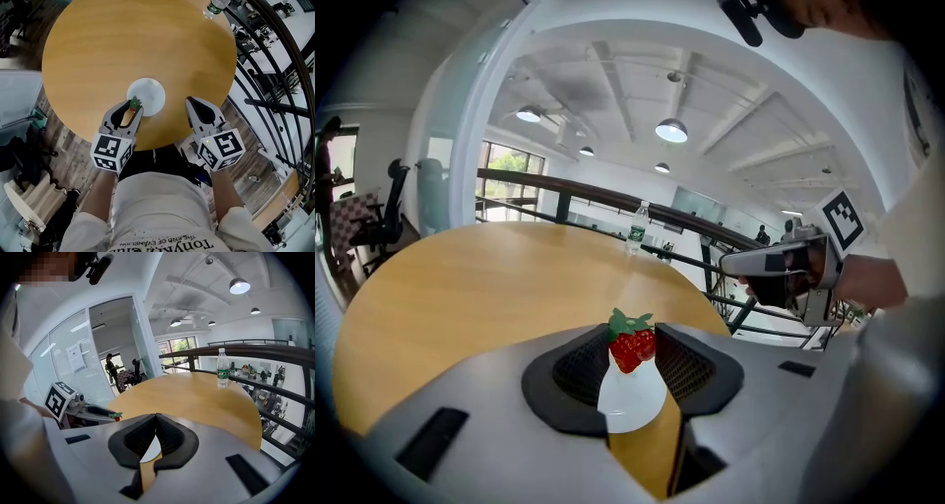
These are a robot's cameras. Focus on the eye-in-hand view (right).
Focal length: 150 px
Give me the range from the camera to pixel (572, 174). Approximately 255.0 inches.
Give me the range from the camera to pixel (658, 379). Approximately 7.3 inches.
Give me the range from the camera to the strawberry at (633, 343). Approximately 3.6 inches.
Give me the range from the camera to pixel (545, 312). Approximately 9.9 inches.
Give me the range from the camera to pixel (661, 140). Approximately 202.9 inches.
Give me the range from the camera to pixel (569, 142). Approximately 143.1 inches.
